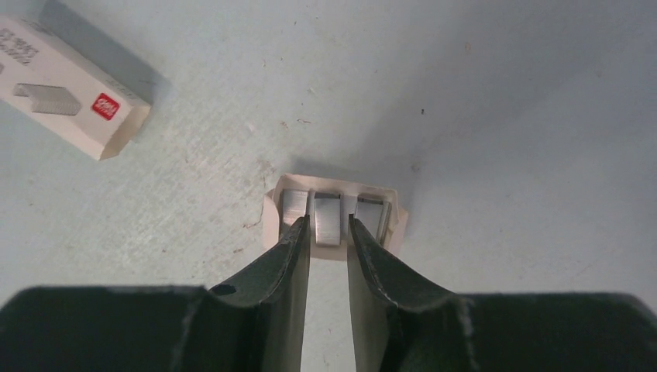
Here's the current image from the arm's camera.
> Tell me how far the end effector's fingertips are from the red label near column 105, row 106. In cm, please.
10.2
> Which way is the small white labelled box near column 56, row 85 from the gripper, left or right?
left
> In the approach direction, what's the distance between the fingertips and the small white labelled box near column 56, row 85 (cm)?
3.0
